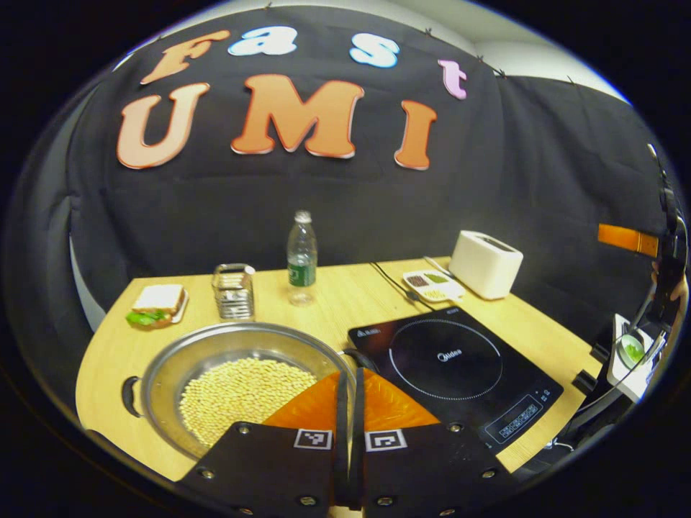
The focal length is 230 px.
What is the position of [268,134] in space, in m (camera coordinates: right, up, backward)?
(-0.210, 0.389, -0.520)

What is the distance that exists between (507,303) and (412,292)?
31.2 cm

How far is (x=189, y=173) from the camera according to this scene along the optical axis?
19.53 inches

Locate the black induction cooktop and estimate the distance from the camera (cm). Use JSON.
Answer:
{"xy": [453, 367], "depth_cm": 28.0}

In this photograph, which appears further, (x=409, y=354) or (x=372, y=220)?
(x=372, y=220)

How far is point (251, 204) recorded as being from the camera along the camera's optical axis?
1.989 ft

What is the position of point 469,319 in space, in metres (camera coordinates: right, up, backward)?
(0.244, -0.133, -0.391)

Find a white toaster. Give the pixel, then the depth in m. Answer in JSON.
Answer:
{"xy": [484, 264], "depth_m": 0.546}

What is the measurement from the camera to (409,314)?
0.486 meters

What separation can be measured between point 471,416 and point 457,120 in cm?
95.0

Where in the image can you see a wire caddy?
(233, 291)

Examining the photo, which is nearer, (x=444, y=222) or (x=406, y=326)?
(x=406, y=326)

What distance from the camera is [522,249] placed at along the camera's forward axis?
782 mm

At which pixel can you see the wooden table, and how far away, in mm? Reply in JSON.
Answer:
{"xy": [345, 298], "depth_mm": 529}

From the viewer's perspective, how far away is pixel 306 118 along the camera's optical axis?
1.720 feet

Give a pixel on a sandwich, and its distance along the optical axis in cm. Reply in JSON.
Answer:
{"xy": [155, 306], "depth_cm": 32.2}

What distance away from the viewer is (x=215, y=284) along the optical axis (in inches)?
14.56

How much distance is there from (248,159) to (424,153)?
1.855 ft

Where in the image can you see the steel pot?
(237, 374)

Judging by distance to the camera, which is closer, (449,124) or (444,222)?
(449,124)

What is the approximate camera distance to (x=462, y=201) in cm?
83.5

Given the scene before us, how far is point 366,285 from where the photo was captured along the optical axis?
0.594 meters

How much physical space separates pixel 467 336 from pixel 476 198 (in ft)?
2.485
